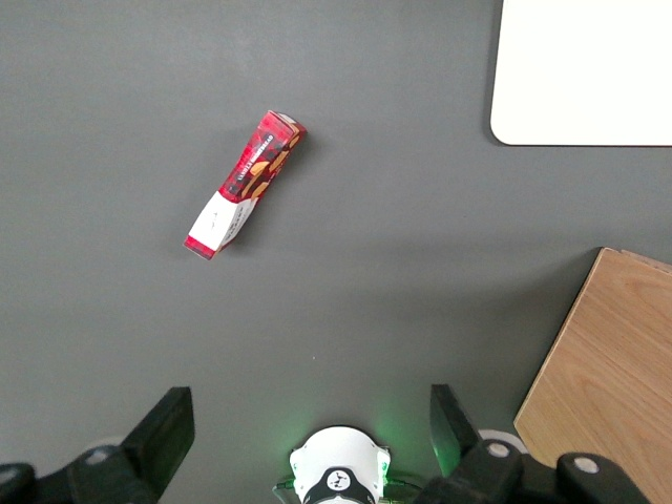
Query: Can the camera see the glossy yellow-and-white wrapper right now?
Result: no
Query: i need the depth for the red cookie box
Not visible? Then just say "absent".
Result: 51.5 centimeters
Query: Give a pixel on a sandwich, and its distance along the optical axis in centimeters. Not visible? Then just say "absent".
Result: absent
Query: Identify whichever of the spot at pixel <616, 69> and the spot at pixel <467, 444> lies farther from the camera.
Result: the spot at pixel <616, 69>
